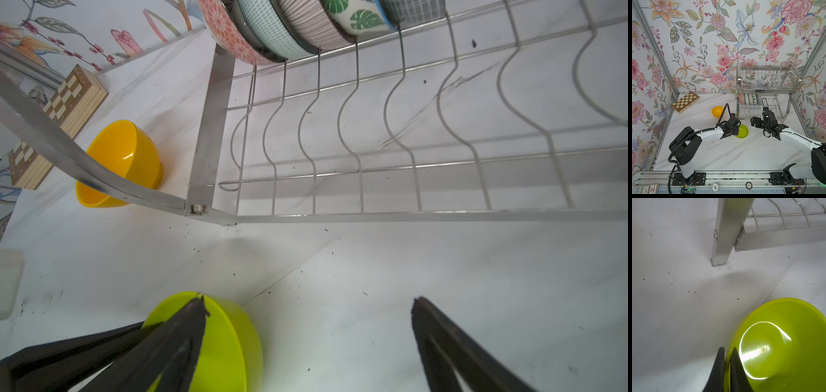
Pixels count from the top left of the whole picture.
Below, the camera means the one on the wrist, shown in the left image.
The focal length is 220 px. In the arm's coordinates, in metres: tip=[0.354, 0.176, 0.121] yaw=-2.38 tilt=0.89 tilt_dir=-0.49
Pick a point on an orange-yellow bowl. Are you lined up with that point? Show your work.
Orange-yellow bowl: at (118, 159)
Going straight down, the gripper lands at: (349, 292)
Offset right in the image ~ -0.318 m
Offset up in the image ~ 0.164 m
Image right, in the arm's axes = (cos(yaw), sin(yaw)) = (cos(-2.38), sin(-2.38)) = (-0.724, -0.690)
Image up, in the arm's axes = (-sin(yaw), cos(yaw)) = (0.690, -0.724)
Move = offset right * image right + offset up * image up = -0.318 * (-0.724, -0.690) + 0.164 * (0.690, -0.724) = (0.343, 0.101) m
New position = tip + move = (0.354, 0.176) + (0.343, 0.101) = (0.697, 0.277) m
Distance to move = sqrt(0.343**2 + 0.101**2) = 0.358 m
Lined up (within 0.02 m)? 0.358 >= 0.02, so no
